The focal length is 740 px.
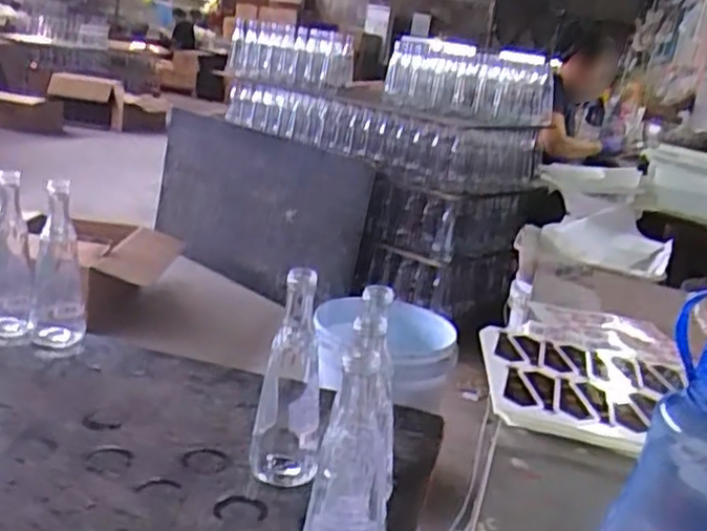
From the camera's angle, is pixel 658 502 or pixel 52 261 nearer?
pixel 658 502

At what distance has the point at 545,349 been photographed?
1033mm

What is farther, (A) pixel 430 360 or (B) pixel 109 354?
(A) pixel 430 360

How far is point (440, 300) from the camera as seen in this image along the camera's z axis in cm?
274.7

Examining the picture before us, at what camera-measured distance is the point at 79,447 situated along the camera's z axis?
761 millimetres

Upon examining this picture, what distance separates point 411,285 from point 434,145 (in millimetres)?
539

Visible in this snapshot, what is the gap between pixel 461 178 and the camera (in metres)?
2.775

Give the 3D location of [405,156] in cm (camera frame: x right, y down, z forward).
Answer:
(19.7, -41.3, 282.8)

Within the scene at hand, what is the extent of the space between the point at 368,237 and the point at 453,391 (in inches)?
29.10

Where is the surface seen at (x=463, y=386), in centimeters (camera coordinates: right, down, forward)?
(35.7, 39.5, 242.4)

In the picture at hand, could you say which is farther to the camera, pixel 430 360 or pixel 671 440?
pixel 430 360

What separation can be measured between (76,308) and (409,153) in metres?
1.977

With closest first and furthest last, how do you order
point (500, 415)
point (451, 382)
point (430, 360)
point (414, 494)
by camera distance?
1. point (414, 494)
2. point (500, 415)
3. point (430, 360)
4. point (451, 382)

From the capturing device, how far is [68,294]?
964 mm

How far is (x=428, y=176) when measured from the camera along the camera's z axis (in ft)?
9.127

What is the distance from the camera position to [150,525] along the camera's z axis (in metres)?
0.656

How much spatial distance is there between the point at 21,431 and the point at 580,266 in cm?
175.0

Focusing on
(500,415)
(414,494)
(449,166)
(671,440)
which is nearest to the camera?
(671,440)

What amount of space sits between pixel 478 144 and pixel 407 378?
4.819 ft

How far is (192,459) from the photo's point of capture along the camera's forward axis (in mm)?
769

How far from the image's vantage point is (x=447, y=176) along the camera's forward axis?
2811 mm

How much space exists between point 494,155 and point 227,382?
2.145 metres

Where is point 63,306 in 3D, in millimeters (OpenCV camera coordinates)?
(-378, 54, 971)
